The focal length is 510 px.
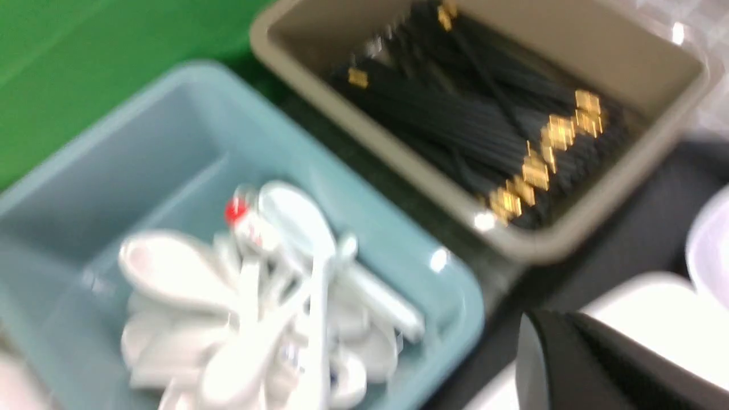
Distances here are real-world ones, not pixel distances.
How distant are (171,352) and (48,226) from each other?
138 mm

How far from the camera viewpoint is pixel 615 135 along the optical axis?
1.357 ft

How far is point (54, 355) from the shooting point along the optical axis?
0.320 metres

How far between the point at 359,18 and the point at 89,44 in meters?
0.226

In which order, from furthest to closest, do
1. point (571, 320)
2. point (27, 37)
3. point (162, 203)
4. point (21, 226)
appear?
point (162, 203)
point (21, 226)
point (27, 37)
point (571, 320)

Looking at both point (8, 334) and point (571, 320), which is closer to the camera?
point (571, 320)

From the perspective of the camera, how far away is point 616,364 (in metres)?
0.094

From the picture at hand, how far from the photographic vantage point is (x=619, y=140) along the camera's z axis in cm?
41.1

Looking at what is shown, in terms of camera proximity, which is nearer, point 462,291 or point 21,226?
point 462,291

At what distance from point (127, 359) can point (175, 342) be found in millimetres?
42

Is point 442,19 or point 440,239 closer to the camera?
point 440,239

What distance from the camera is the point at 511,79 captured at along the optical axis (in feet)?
1.489

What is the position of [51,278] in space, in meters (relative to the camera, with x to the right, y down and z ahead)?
(-0.243, 0.052, 0.399)

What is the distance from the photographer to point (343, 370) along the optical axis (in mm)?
344

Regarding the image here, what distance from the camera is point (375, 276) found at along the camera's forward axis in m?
0.388

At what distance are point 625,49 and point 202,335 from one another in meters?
0.382

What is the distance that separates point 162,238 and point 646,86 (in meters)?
0.381

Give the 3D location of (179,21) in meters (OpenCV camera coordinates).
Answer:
(-0.136, -0.138, 0.375)

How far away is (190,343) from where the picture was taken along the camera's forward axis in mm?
357

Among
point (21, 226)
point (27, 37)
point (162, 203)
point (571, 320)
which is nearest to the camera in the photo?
point (571, 320)

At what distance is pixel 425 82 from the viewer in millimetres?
467

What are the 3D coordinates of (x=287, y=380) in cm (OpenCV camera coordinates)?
(-5.2, 11.1, 33.8)

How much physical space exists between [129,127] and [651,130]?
0.371 m
